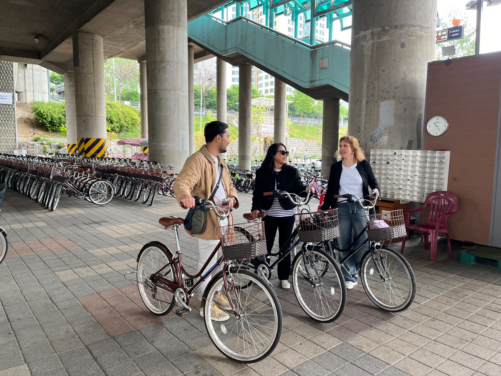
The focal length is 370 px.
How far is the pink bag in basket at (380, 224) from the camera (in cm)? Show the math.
Edges: (369, 227), (388, 225)
True span ≈ 18.8 cm
Span in pixels = √((388 - 369)² + (227 - 225)²) = 19 px
Distance from the camera = focal length × true span / span in pixels = 370 × 18.8 / 19 = 366.1 cm
